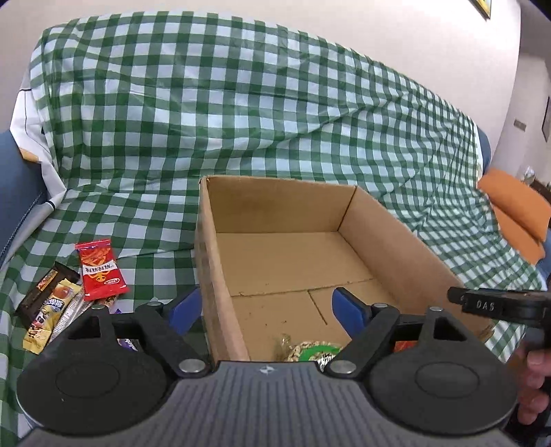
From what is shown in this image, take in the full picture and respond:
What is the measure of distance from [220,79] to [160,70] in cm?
14.3

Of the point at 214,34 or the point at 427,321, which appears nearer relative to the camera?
the point at 427,321

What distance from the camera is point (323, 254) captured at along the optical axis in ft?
1.414

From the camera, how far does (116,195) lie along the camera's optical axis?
465mm

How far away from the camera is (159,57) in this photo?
1.442 ft

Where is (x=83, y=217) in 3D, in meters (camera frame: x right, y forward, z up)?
(-0.346, 0.388, 0.023)

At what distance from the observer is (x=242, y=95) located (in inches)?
21.34

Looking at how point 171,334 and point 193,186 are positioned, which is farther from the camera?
point 193,186

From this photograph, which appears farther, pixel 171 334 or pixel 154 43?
pixel 154 43

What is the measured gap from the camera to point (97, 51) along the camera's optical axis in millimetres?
367

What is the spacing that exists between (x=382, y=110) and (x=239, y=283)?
68.0cm

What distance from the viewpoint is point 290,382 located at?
53 mm

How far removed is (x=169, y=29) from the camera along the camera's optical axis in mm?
420

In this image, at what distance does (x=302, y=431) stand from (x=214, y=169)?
0.577 metres

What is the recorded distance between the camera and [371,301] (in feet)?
1.165

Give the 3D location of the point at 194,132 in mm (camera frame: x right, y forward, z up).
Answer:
(-162, 512, 212)

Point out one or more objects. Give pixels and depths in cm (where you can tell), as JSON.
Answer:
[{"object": "red packet", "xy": [405, 346]}, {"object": "dark brown bar", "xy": [41, 289]}, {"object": "yellow sachet", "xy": [48, 313]}, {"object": "green checked cloth", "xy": [240, 113], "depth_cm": 55.1}, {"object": "cardboard box", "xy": [210, 275]}, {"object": "green ring", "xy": [311, 348]}]

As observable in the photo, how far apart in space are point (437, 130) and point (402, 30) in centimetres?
42.3
